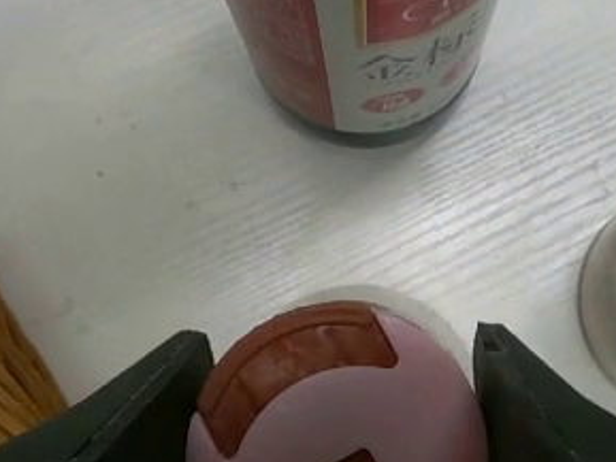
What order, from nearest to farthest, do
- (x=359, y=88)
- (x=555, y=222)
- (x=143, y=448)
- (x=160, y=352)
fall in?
1. (x=143, y=448)
2. (x=160, y=352)
3. (x=359, y=88)
4. (x=555, y=222)

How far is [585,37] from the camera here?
24.4 cm

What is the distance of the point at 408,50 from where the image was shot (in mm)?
160

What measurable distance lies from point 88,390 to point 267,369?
0.135 m

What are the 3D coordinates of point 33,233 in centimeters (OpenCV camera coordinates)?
(-7.9, 0.1, 24.8)

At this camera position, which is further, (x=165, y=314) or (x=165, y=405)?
(x=165, y=314)

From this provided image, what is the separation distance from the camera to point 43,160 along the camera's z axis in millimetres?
251

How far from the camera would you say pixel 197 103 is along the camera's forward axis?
250 mm

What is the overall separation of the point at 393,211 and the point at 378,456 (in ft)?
0.431

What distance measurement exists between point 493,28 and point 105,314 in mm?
140

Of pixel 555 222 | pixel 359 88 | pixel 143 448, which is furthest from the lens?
pixel 555 222

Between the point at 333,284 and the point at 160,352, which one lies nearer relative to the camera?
the point at 160,352

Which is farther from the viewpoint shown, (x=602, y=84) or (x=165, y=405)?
(x=602, y=84)

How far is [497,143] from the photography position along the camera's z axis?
0.241 metres

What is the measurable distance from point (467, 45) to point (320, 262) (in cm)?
8.4

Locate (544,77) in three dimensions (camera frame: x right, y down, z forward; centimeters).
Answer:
(7.0, -4.5, 24.3)

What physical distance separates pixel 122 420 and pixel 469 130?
6.53 inches

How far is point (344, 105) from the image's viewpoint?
0.192 metres

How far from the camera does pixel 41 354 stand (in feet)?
0.797

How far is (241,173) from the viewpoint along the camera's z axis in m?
0.246

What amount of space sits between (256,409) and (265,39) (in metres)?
0.084

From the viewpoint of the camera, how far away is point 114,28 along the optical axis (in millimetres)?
254

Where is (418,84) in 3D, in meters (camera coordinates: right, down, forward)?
(0.024, -0.032, 0.184)
